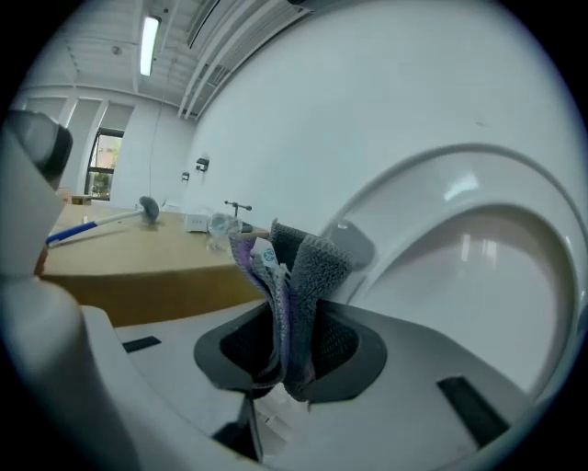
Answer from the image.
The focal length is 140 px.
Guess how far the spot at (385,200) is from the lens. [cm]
Roughly 9.9cm.

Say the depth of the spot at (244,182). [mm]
Close to 632mm.

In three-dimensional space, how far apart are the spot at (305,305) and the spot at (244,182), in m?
About 0.668m.

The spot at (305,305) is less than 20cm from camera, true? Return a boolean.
true

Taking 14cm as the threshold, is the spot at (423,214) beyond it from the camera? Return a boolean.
false

